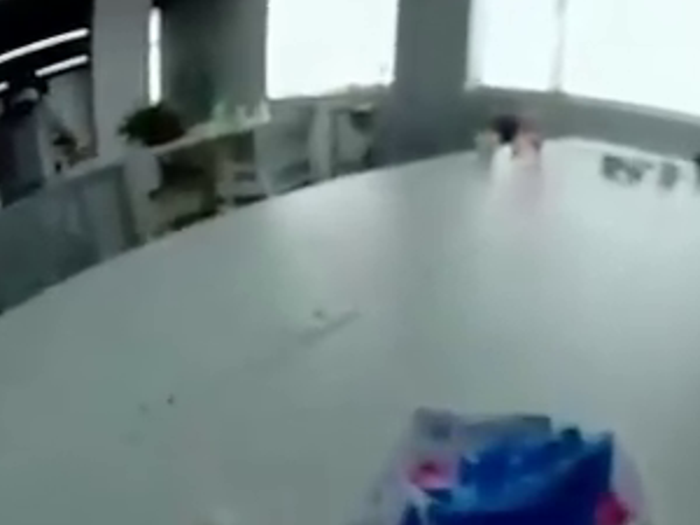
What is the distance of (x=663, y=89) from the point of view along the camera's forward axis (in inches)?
75.40

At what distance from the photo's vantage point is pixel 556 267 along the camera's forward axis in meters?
0.636

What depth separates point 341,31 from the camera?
3535 mm

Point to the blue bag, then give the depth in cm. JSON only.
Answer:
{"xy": [493, 505], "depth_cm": 24.5}

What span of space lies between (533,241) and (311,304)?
0.364 m

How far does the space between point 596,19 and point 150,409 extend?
2.539 meters

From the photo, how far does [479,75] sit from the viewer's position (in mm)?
2741

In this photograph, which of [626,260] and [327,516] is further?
[626,260]

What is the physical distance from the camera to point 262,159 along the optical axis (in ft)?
9.274

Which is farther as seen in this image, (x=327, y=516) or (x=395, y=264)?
(x=395, y=264)

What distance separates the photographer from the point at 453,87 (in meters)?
2.876

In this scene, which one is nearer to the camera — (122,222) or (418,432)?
(418,432)

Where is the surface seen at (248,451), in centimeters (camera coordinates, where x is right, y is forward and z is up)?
(-8.9, 37.7, -14.4)

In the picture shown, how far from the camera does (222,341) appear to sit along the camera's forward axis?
552mm

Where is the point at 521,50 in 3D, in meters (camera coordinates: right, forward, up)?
(0.843, 2.479, 1.215)

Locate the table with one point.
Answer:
(82, 460)

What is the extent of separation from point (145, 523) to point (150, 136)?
3.350 meters

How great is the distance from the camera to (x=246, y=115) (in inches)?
134.52

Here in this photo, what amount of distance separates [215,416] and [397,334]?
0.206 meters
